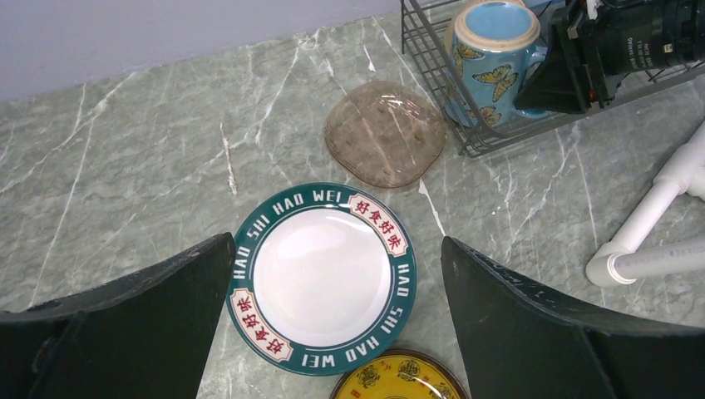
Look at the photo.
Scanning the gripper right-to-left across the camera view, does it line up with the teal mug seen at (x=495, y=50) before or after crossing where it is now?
before
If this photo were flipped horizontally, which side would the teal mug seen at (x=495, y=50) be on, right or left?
left
